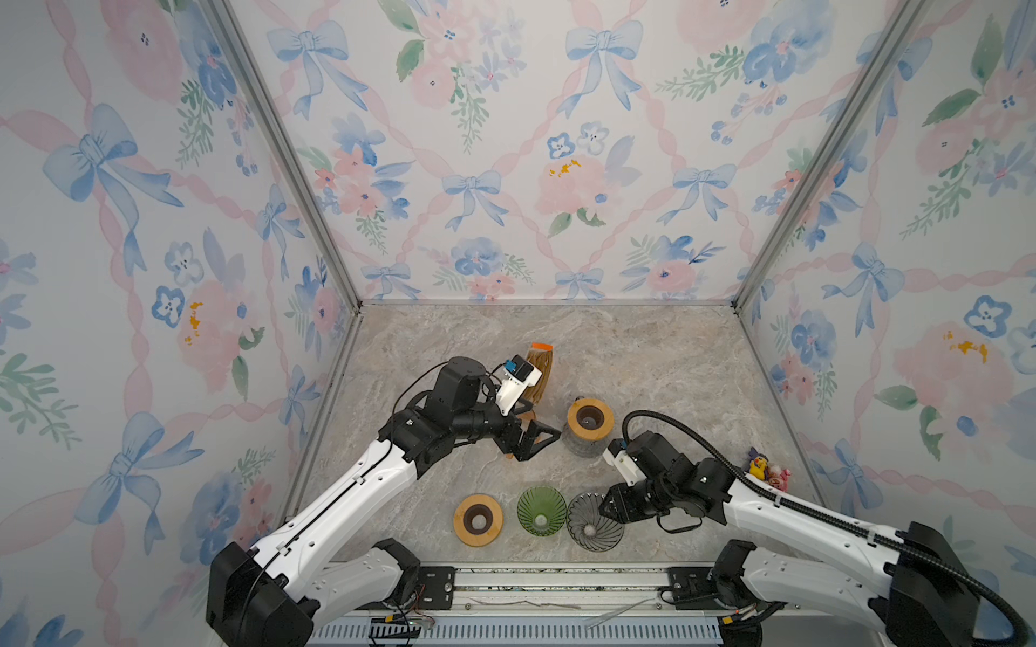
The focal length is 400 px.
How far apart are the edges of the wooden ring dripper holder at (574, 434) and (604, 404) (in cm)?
9.7
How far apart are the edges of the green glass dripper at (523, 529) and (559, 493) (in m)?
0.098
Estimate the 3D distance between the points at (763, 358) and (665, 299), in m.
0.332
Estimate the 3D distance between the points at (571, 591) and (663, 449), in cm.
35.1
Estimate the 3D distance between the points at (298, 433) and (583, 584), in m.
0.740
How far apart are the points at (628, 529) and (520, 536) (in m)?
0.224
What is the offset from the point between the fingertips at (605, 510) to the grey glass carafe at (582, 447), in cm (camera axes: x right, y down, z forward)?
-3.1, -10.0, 9.8
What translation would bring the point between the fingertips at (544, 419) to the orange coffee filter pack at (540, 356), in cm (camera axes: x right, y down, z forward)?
0.4, -10.6, 28.9
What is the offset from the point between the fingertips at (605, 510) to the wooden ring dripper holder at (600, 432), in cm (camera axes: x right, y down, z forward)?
0.1, -14.2, 5.5
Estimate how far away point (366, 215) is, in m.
1.053
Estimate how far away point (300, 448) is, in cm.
98.8
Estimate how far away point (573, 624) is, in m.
0.724
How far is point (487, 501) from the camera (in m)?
0.840
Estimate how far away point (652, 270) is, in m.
1.204
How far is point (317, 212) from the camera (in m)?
1.016
